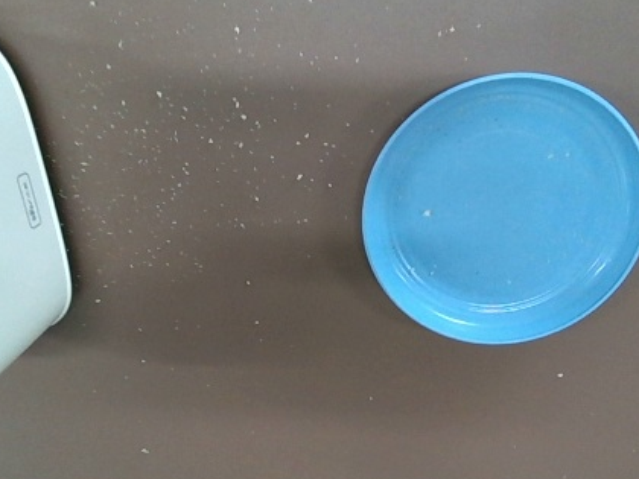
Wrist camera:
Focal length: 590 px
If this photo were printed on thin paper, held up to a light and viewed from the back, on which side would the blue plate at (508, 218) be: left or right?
left
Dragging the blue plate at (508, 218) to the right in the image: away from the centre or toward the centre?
away from the centre
